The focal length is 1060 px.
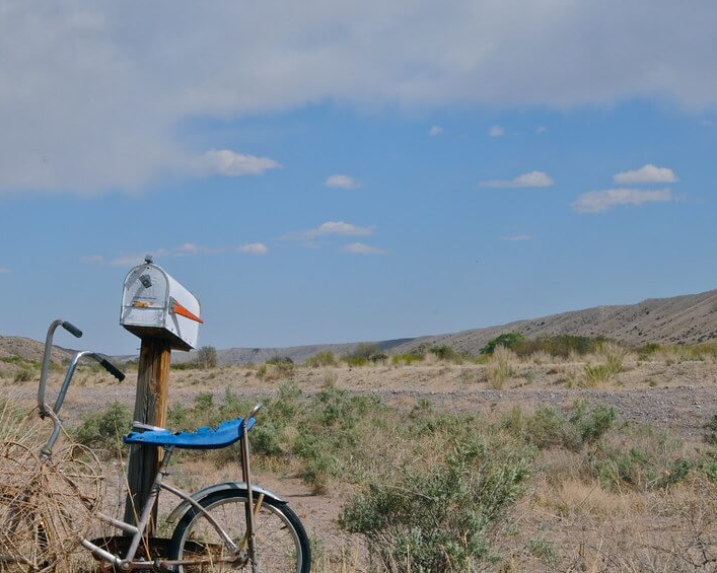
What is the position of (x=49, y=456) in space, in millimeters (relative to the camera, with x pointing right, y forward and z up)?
(-1906, 6528, -1051)

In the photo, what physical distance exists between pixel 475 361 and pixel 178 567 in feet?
123

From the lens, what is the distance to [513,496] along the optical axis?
9040mm

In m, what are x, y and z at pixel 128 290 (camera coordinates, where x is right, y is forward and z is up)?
(-1.46, 6.72, -0.03)

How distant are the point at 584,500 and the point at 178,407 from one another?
10721 mm

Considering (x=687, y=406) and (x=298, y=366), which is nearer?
(x=687, y=406)

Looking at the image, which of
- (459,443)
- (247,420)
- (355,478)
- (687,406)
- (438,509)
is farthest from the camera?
(687,406)

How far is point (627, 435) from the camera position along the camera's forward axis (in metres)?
18.3

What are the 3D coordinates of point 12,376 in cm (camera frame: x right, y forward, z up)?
(-1438, 4400, -376)

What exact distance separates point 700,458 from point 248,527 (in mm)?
9827

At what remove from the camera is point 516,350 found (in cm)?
5094

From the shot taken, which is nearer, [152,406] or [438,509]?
[152,406]

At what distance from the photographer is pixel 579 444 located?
18.0m

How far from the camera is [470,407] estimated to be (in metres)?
24.4

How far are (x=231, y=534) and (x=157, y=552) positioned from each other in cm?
48

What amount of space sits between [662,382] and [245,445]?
2565cm

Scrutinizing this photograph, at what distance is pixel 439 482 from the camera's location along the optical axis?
8.79 m

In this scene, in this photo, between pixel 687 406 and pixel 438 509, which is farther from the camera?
pixel 687 406

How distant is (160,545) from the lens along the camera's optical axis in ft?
22.0

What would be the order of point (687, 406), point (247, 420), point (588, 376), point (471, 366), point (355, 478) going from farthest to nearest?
point (471, 366)
point (588, 376)
point (687, 406)
point (355, 478)
point (247, 420)

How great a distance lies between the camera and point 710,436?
1874 cm

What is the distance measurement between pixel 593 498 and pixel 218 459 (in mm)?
6412

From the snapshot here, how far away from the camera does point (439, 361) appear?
45.5 m
